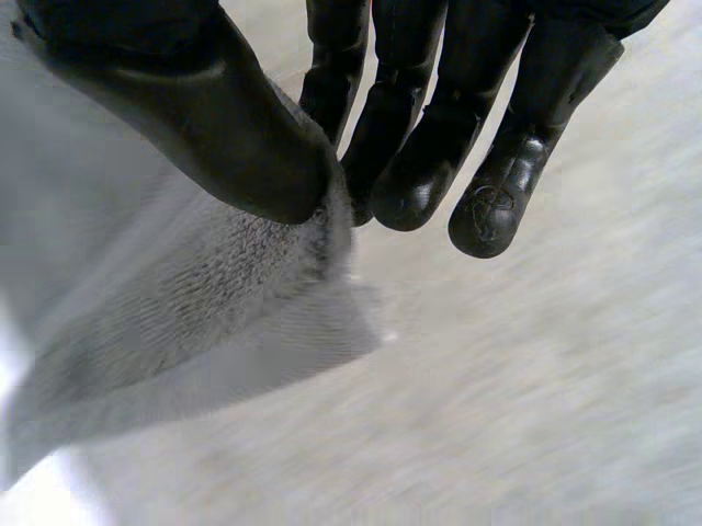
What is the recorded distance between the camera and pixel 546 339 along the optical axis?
1.738ft

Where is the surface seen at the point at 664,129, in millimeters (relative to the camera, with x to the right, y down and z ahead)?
(402, -165, 543)

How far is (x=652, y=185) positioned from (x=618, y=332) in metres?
0.190

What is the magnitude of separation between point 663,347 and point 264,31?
2.104ft

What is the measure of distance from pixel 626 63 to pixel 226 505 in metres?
0.751

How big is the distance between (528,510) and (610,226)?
1.191 feet

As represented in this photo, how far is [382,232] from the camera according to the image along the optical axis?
1.772 ft

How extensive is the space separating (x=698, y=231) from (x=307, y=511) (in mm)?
594

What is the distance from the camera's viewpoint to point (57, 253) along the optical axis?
54.5 cm

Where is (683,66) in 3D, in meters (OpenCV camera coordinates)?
(0.429, -0.247, 0.546)

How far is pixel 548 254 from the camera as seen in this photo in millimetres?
536

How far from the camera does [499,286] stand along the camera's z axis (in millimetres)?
535

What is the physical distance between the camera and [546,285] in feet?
1.752

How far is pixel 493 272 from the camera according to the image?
0.536 m

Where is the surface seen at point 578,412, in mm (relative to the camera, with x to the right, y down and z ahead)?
(283, 187, 524)

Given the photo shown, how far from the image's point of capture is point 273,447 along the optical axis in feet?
1.724

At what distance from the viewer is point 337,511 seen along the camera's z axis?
1.704 ft

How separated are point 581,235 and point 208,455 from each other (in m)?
0.536
